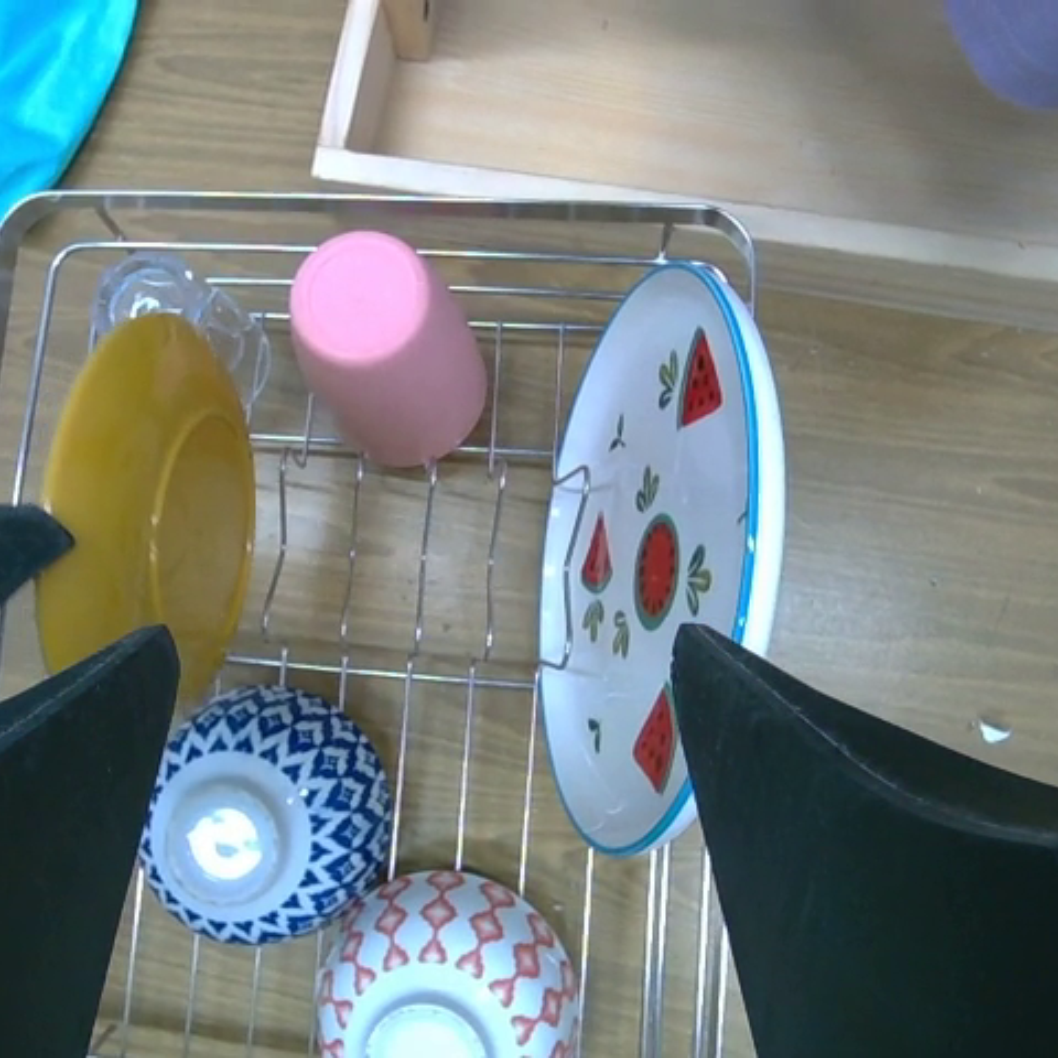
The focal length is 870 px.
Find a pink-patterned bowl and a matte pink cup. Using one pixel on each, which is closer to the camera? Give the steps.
Pink-patterned bowl: pixel (441, 968), depth ≈ 34.2 cm
Matte pink cup: pixel (384, 340), depth ≈ 30.8 cm
Compare the depths: 30.8 < 34.2
Closer: matte pink cup
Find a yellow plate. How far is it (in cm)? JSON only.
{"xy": [148, 483], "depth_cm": 25.7}
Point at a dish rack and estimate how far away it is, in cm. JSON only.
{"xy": [393, 596], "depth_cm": 43.4}
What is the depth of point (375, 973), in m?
0.35
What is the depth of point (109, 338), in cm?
24.6
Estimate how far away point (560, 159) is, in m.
0.44
